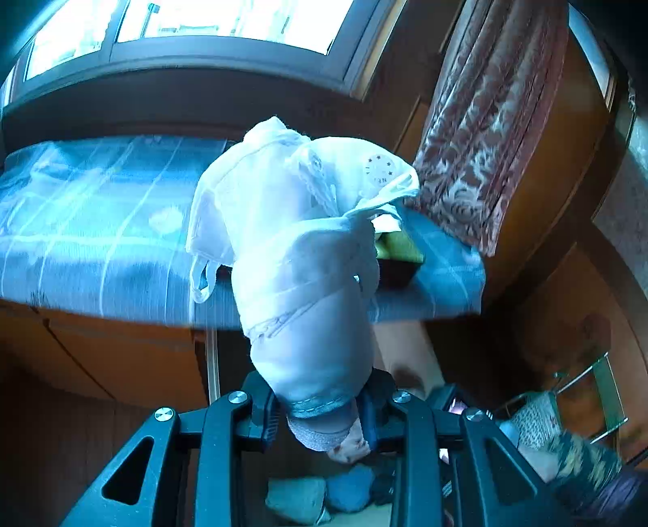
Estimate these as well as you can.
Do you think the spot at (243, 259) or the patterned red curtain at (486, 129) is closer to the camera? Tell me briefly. the spot at (243, 259)
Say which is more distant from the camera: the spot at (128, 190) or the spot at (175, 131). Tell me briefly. The spot at (175, 131) sits farther back.
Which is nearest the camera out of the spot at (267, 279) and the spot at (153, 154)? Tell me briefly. It's the spot at (267, 279).
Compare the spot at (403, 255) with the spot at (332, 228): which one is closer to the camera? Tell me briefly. The spot at (332, 228).
